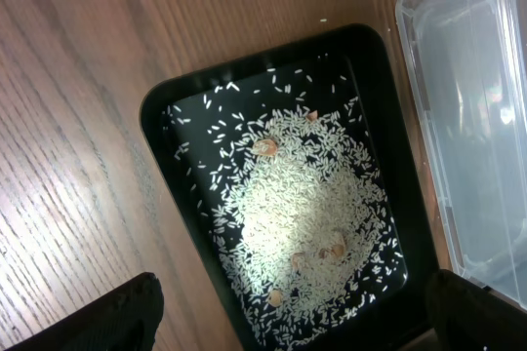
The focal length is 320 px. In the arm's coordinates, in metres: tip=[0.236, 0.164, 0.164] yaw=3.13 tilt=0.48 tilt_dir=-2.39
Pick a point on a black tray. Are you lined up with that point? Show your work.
Black tray: at (390, 321)
Spot straight below the gripper: (216, 190)
Gap right in the image: about 0.170 m
Gap up in the image: about -0.144 m
Image right, in the arm's axes = (cos(yaw), sin(yaw)) = (cos(3.13), sin(3.13)) = (-1.000, 0.012)
Image up, in the arm's axes = (-sin(yaw), cos(yaw)) = (-0.012, -1.000)
Move = gap right * image right + gap up * image up = 0.170 * (-1.000, 0.012) + (-0.144) * (-0.012, -1.000) = (-0.168, 0.146) m
Target = tip + move = (0.236, 0.164) + (-0.168, 0.146) = (0.068, 0.310) m
Distance to move = sqrt((-0.168)^2 + 0.146^2) = 0.223 m
Lined up (within 0.02 m)? 0.223 >= 0.02, so no
